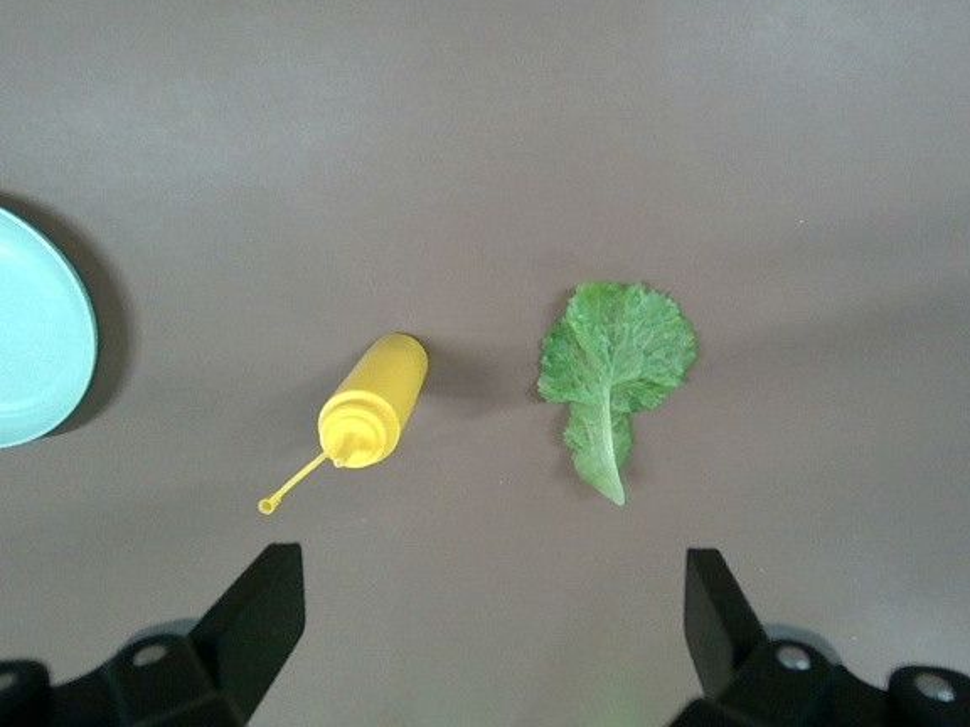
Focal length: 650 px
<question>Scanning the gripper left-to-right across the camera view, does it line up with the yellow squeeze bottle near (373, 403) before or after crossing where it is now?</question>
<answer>before</answer>
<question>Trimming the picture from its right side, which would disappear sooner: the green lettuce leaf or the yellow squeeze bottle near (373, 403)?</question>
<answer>the green lettuce leaf</answer>
